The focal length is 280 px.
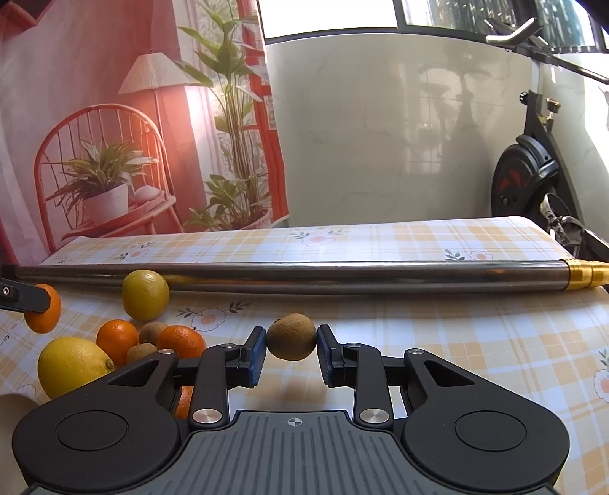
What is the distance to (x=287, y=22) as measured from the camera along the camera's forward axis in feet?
3.340

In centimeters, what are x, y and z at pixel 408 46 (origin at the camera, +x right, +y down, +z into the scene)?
(50.6, -94.9, 87.5)

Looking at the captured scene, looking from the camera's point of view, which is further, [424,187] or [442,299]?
[424,187]

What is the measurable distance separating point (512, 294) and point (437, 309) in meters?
0.078

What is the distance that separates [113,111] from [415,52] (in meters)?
1.182

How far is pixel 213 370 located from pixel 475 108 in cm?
142.4

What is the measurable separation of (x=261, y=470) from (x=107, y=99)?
87.0 centimetres

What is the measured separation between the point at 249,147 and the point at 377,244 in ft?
2.734

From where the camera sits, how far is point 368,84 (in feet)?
3.317

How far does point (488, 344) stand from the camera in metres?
0.158

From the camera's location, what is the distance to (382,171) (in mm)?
1194

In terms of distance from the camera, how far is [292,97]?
1092 mm

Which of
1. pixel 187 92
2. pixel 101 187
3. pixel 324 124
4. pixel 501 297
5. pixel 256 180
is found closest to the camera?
pixel 501 297

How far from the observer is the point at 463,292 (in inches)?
7.84

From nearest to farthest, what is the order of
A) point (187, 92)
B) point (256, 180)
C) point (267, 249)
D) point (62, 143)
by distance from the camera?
point (267, 249) → point (62, 143) → point (187, 92) → point (256, 180)

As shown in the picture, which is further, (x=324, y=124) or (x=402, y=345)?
(x=324, y=124)

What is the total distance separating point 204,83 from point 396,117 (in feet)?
2.632

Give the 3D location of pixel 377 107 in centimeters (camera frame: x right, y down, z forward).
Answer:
(37.5, -68.9, 105.5)

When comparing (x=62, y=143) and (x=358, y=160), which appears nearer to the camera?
(x=62, y=143)

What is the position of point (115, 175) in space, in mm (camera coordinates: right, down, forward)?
(-490, -253, 654)

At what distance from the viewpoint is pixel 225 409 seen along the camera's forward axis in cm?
6.1

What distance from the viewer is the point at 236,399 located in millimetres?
161

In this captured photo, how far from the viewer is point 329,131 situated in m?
1.147
